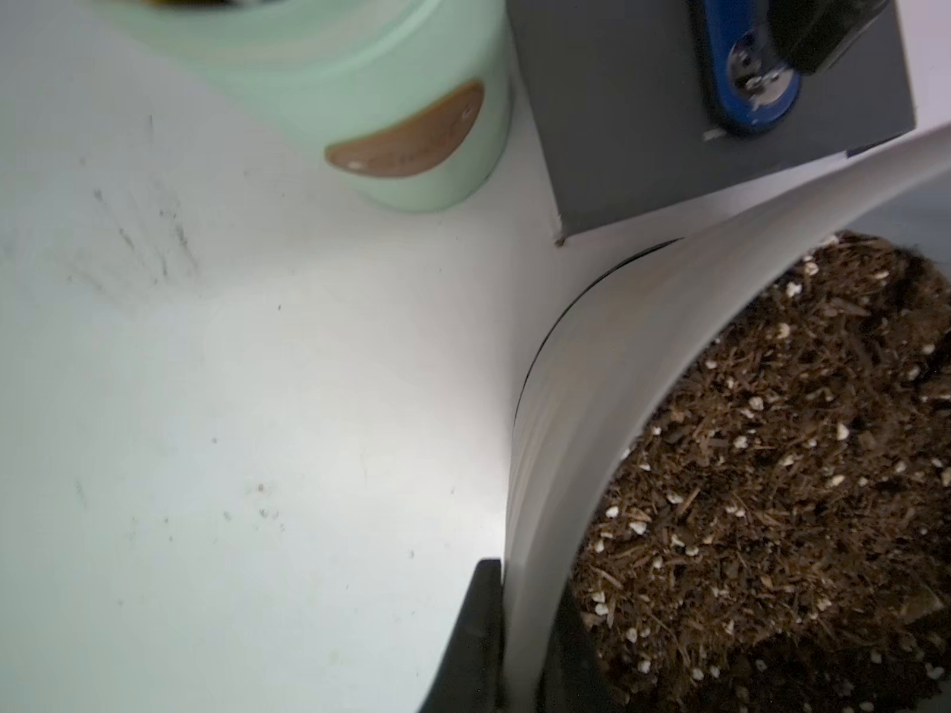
(1) lateral offset of the dark potting soil from the gripper fingers? I need it in centimetres. Roughly is fine.
Solution: right by 12
(2) Would the hand remain short of the dark potting soil following a 8 centimeters forward move along its axis? Yes or no?
Solution: No
